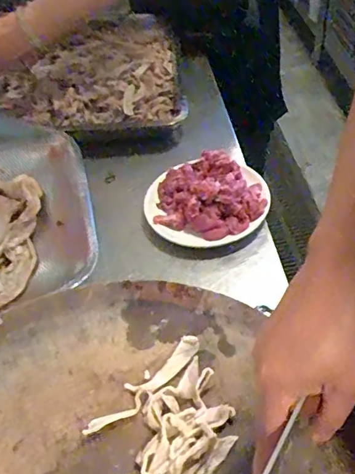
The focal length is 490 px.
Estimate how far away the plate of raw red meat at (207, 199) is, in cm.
64.0
